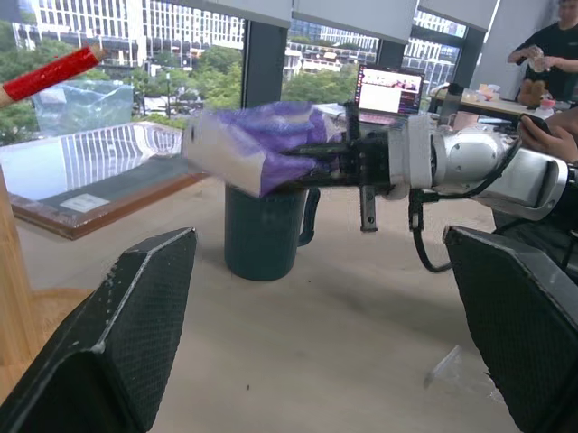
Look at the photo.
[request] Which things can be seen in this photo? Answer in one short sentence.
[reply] There is a mug, a purple and white cloth-like item, a robot arm, a laptop, a wooden stand, people and large windows.
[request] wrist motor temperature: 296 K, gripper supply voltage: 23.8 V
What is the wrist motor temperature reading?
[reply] 296 K
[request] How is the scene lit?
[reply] Daylight through large windows
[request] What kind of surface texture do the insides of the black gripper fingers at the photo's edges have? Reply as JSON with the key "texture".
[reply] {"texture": "fine grid or mesh"}
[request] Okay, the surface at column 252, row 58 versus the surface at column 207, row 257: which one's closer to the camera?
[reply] the surface at column 207, row 257
